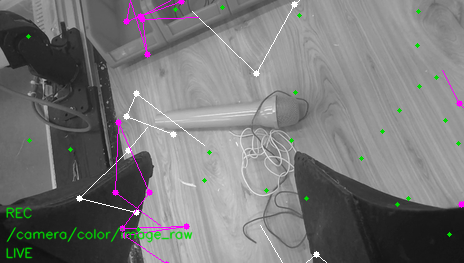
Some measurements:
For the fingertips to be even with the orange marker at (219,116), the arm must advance 165 millimetres.
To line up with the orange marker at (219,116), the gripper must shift left.
